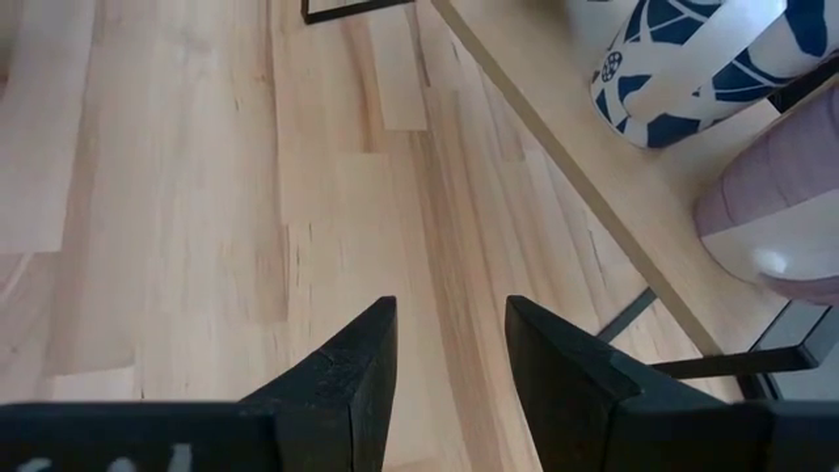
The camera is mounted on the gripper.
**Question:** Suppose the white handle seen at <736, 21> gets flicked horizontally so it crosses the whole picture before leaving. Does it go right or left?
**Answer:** left

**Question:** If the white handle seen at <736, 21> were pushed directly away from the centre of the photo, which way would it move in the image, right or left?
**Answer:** right

